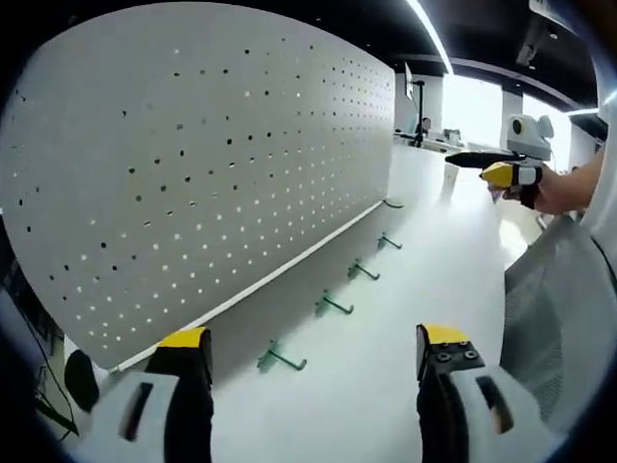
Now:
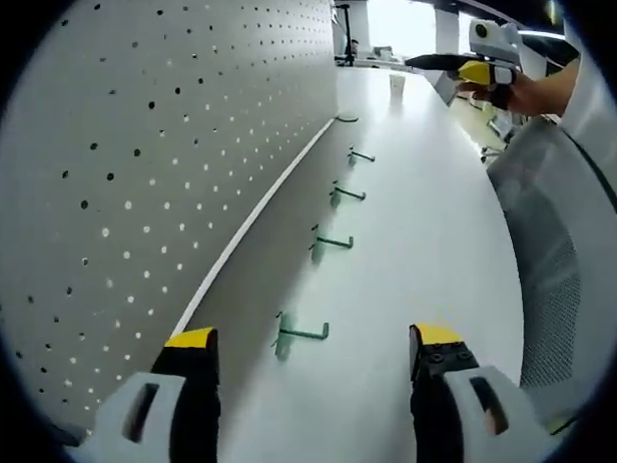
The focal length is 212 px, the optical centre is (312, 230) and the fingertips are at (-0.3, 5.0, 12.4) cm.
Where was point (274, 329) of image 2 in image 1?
[264, 349]
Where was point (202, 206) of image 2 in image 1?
[231, 256]
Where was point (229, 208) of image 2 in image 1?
[253, 264]
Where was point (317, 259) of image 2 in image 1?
[319, 313]
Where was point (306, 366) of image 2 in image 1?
[278, 383]
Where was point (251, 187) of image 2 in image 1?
[278, 252]
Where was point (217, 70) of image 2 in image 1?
[284, 130]
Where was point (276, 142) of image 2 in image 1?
[320, 215]
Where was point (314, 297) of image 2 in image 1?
[306, 339]
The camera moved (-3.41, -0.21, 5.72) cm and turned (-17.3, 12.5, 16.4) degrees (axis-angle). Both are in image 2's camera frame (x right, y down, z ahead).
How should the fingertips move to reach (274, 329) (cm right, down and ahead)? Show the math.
Same point in image 1: (264, 349)
Lens distortion: too large to triangulate
Estimated depth ≈ 17.1 cm
Right of the camera ≈ -3.3 cm
Down from the camera ≈ 8.7 cm
Offset = (right, down, depth) - fingertips = (-3.3, 8.7, 17.1) - (-0.3, 5.0, 12.4) = (-3.0, 3.7, 4.7) cm
Between the fingers? no
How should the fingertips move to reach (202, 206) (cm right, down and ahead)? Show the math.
Same point in image 1: (231, 256)
Lens distortion: too large to triangulate
Estimated depth ≈ 17.9 cm
Right of the camera ≈ -10.2 cm
Down from the camera ≈ -2.2 cm
Offset = (right, down, depth) - fingertips = (-10.2, -2.2, 17.9) - (-0.3, 5.0, 12.4) = (-9.9, -7.2, 5.5) cm
Between the fingers? no
